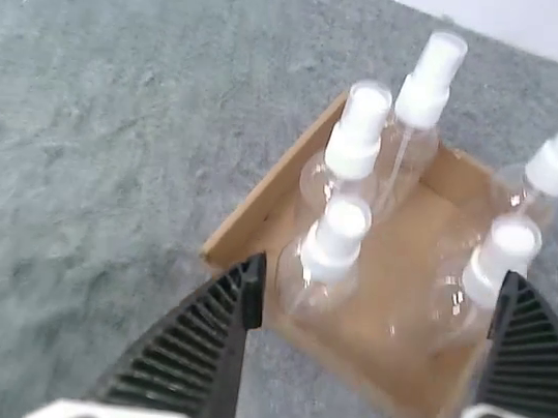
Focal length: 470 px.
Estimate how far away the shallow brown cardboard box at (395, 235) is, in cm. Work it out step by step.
Physical size ~ 18.8 cm
Edge pixels: (311, 354), (456, 151)
Size in pixels = sqrt((456 - 311)**2 + (354 - 151)**2) = 249 px
Depth = focal length * physical size / size in pixels = 470 * 18.8 / 249 = 35.5 cm
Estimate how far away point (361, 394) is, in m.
0.299
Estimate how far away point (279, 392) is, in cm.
29.5
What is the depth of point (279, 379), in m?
0.299
